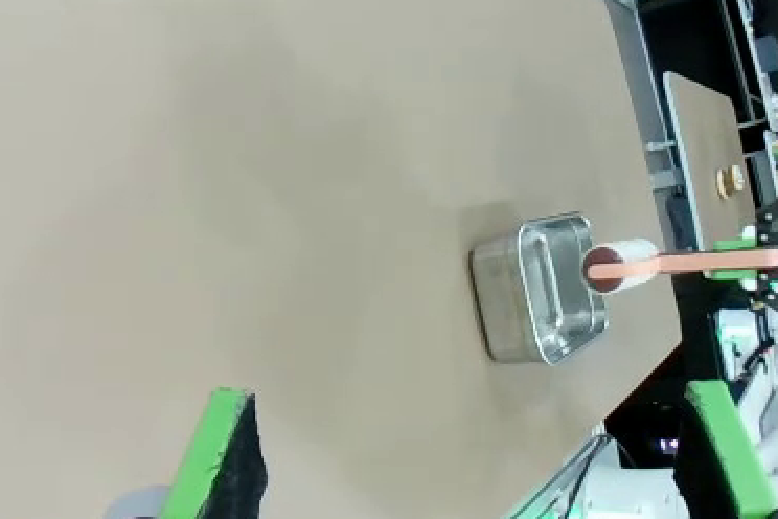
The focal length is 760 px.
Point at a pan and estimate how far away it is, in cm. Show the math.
Position in the image: (525, 298)
Edges: (525, 223), (551, 363)
Size in pixels = √((551 - 525)² + (363 - 223)²) = 142 px
True size ≈ 12.5 cm
Depth = focal length · true size / size in pixels = 760 · 12.5 / 142 = 66.9 cm
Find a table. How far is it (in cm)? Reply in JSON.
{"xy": [107, 101], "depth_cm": 36.9}
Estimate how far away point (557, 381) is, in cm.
75.9
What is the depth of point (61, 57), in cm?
34.8
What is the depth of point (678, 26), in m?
4.526
